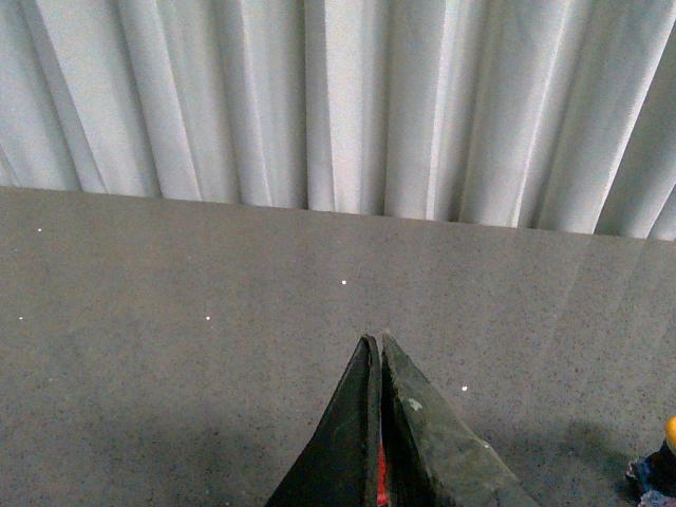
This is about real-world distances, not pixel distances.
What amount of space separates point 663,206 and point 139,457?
765 millimetres

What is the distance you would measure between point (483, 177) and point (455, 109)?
0.12 meters

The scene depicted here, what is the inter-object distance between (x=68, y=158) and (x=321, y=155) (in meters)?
0.48

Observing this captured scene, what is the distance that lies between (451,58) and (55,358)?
608 millimetres

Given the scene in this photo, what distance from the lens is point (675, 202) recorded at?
63.4 cm

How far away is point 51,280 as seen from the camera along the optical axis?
1.827ft

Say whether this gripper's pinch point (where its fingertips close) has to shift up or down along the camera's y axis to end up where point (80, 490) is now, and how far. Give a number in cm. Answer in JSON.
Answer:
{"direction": "down", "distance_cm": 15.4}

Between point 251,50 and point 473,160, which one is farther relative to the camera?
point 473,160

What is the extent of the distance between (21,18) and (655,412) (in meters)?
0.94

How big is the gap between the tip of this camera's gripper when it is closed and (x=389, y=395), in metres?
0.02

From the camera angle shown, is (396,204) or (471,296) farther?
(396,204)

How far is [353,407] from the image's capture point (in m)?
0.07

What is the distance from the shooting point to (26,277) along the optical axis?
1.849 ft

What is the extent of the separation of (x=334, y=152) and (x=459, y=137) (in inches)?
7.82

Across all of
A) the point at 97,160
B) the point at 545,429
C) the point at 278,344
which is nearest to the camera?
the point at 545,429

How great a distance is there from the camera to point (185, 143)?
70.7 cm

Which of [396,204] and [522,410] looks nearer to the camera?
[522,410]

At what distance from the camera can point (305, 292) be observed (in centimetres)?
54.0

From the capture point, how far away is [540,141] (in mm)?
631

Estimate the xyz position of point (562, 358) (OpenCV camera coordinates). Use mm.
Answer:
(236, 104, 439)

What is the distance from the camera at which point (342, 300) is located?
524 mm

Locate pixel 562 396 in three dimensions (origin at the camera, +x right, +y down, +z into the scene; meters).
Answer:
(0.212, 0.129, 0.394)

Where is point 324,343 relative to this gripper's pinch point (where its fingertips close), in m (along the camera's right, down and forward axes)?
(-0.023, 0.070, 0.355)

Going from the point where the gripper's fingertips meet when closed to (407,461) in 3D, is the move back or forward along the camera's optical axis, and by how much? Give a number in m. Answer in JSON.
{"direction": "back", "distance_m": 0.030}

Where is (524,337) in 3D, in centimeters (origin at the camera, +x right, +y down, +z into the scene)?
(20.8, 8.6, 46.7)

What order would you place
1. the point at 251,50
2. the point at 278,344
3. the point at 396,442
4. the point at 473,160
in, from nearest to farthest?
the point at 396,442
the point at 278,344
the point at 251,50
the point at 473,160

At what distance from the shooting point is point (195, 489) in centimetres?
31.7
